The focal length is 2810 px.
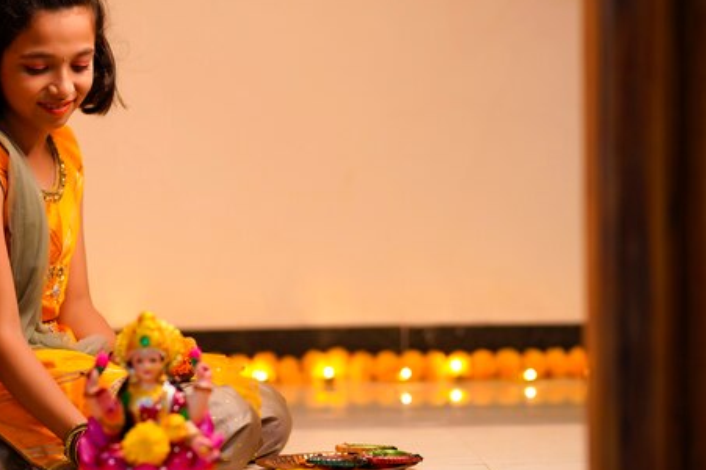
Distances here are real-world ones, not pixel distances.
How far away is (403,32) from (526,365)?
1064mm

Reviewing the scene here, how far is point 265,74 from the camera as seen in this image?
8.37 metres

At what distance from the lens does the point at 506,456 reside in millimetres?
6024

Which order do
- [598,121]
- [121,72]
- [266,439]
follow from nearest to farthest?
1. [598,121]
2. [266,439]
3. [121,72]

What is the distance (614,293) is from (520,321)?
504 centimetres

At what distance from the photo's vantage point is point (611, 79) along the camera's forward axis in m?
3.56

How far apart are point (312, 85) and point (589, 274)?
4779 millimetres

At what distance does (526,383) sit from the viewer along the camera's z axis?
26.9 ft

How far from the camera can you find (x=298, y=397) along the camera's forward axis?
25.7ft

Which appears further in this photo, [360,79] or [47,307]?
[360,79]

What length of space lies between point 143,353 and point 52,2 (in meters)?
1.27

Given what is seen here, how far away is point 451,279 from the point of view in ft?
28.1

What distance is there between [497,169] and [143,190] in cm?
107

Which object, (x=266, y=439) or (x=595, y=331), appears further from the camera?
(x=266, y=439)

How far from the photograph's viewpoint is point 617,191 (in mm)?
3555

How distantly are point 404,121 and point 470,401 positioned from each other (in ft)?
3.95

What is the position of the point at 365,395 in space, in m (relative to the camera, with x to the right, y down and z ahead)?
(0.03, 0.45, 7.82)

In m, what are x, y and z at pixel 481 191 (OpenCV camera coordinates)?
(0.39, -0.13, 8.52)

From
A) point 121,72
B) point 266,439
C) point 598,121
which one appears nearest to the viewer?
point 598,121

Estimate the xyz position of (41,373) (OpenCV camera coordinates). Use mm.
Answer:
(-587, 261, 5276)

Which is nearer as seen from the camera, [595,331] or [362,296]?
[595,331]

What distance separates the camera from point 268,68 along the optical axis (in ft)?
27.5

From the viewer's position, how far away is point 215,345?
27.9ft
